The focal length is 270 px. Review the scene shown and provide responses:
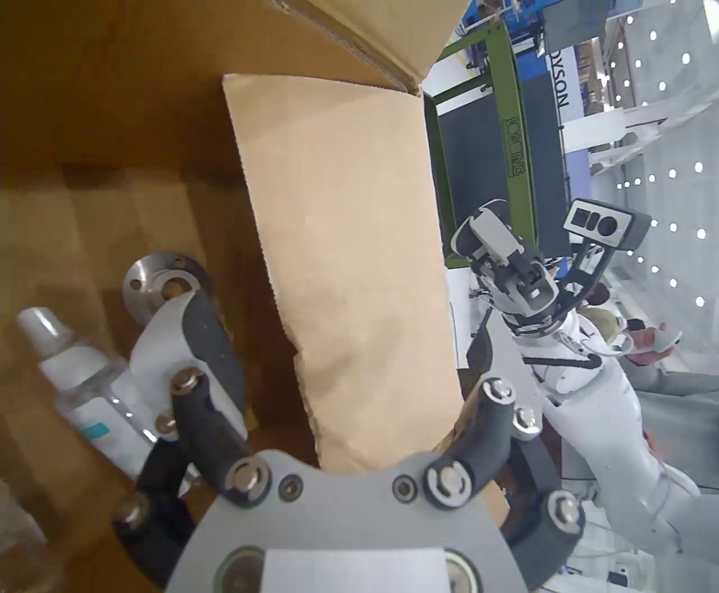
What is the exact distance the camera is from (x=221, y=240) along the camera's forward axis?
0.730 ft

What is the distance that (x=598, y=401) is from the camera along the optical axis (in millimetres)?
331

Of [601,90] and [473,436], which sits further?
[601,90]

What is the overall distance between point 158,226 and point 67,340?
9.1cm

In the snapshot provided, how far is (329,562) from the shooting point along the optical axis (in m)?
0.05

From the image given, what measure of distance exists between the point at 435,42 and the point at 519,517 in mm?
213

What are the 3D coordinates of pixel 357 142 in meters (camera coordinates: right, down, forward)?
(0.004, -0.081, 0.137)

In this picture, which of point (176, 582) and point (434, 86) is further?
point (434, 86)

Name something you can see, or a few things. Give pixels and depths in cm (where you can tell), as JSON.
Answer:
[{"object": "round metal flange", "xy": [160, 278], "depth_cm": 17.8}, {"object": "clear spray bottle", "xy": [79, 388]}]

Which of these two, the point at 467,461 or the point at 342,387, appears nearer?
the point at 467,461

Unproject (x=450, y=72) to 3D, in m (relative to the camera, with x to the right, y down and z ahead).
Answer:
(1.001, -2.269, 2.561)

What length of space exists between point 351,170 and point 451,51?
0.95 meters

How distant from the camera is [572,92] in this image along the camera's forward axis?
368.0 cm

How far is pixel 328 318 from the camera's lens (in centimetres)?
13.5

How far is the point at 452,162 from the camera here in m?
1.23

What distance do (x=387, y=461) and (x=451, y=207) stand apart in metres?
1.23

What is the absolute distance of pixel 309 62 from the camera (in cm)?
11.1

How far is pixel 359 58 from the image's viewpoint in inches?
4.54
